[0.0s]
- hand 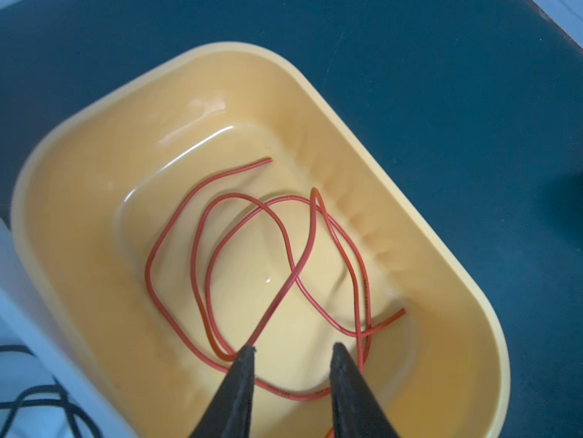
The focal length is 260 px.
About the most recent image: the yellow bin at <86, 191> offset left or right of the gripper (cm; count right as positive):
-12
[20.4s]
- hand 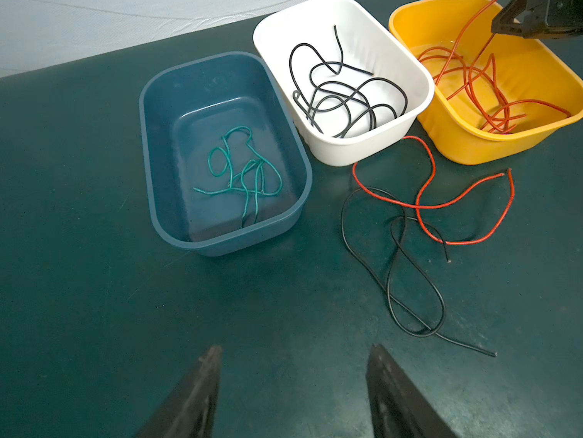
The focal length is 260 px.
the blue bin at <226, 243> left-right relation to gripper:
left
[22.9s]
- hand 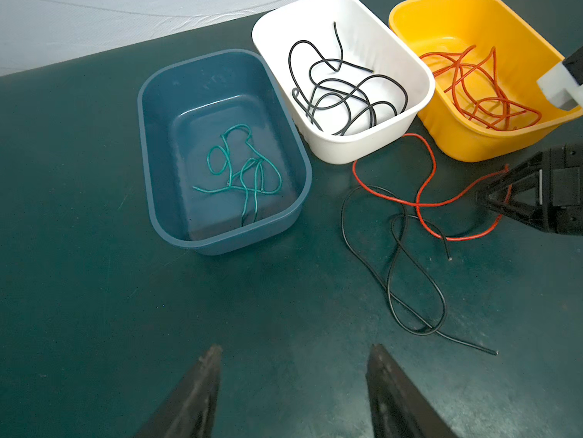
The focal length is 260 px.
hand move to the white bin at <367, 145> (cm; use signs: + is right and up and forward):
9, 2, 24
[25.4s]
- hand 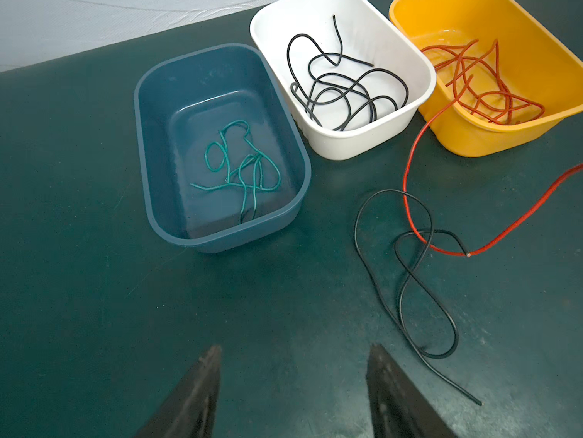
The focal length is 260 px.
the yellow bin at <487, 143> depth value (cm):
29
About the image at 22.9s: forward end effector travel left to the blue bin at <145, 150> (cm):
22
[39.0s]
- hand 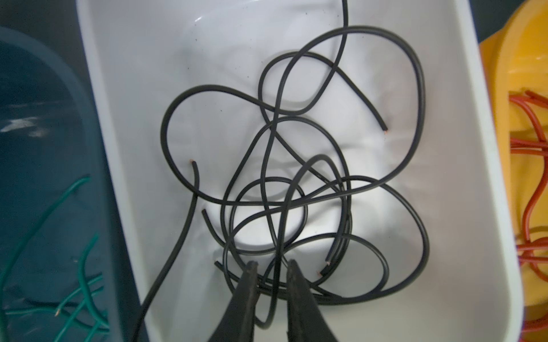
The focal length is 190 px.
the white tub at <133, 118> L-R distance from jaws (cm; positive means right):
-7
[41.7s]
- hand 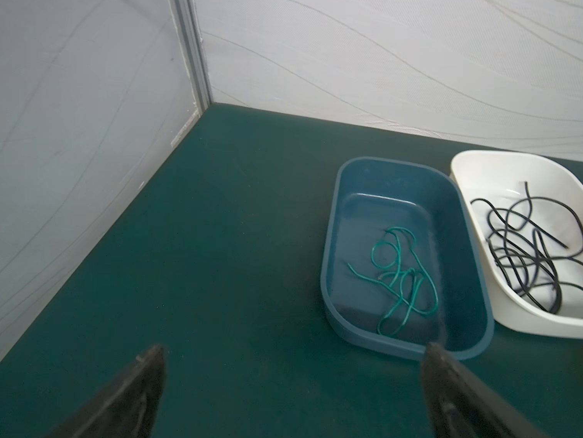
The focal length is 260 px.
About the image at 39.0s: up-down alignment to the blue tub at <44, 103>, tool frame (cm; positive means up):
6
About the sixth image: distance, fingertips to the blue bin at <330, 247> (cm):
20
